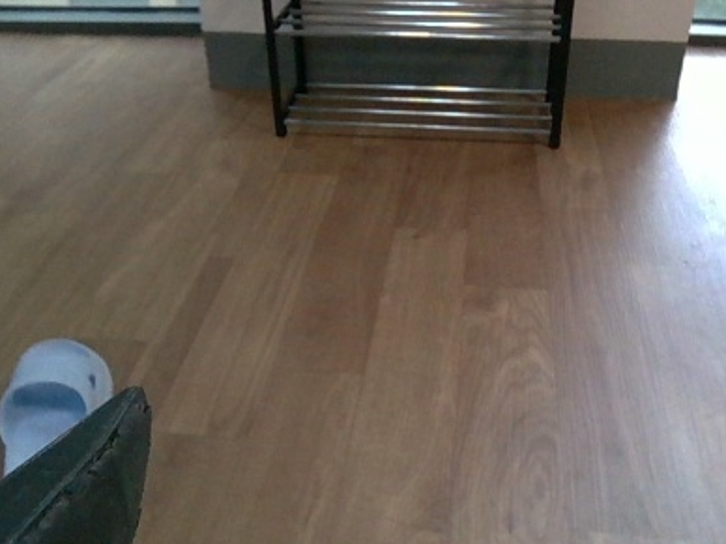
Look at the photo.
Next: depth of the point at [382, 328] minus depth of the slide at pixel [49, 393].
Subtracting the depth of the slide at pixel [49, 393] from that of the point at [382, 328] gives 12.7 centimetres.
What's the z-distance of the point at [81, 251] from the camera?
Measured from the camera, the point at [81, 251] is 104.8 centimetres away.
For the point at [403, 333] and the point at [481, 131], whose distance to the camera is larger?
As for the point at [403, 333] and the point at [481, 131], the farther away is the point at [481, 131].
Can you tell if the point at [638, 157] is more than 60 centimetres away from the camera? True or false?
true
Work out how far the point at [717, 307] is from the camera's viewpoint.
Relative to the camera, the point at [717, 307] sits at a depth of 89.7 centimetres.
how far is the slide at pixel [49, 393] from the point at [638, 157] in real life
The distance of the point at [638, 157] from the slide at pixel [49, 393] is about 97.5 centimetres.
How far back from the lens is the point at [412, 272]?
The camera is separated from the point at [412, 272] by 98.6 centimetres.
